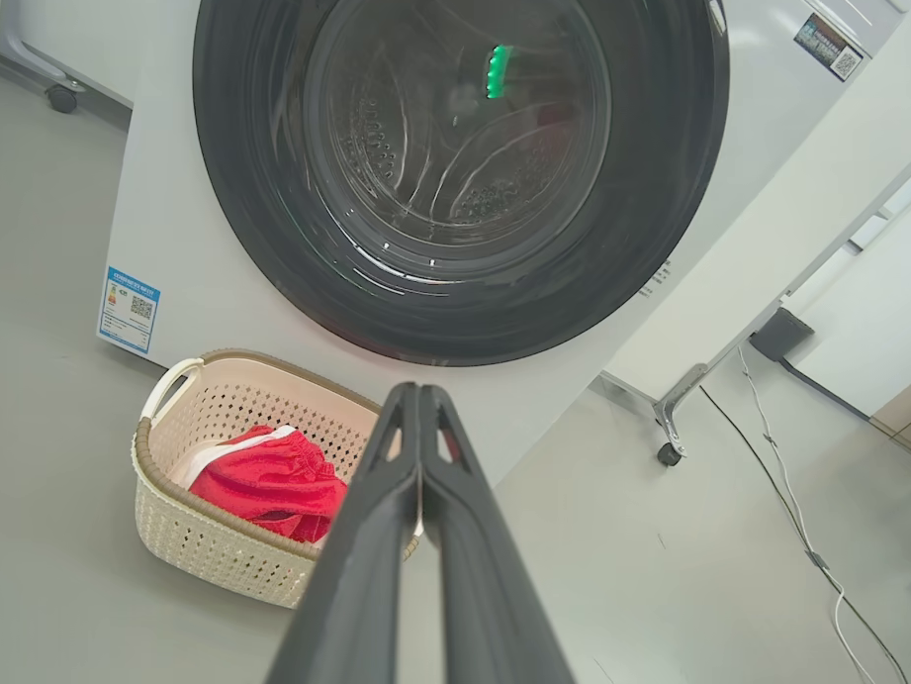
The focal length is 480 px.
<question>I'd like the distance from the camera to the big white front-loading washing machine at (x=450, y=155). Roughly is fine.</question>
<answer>Measured from the camera, the big white front-loading washing machine at (x=450, y=155) is 19 inches away.</answer>
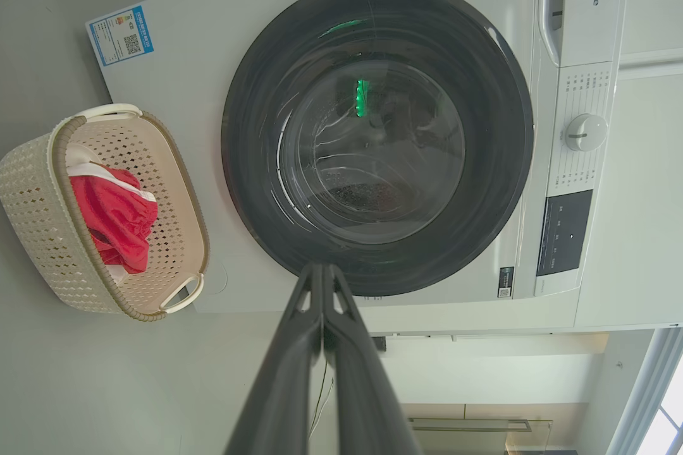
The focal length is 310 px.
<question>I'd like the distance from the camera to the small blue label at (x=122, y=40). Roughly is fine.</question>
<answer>Measured from the camera, the small blue label at (x=122, y=40) is 18 inches away.</answer>
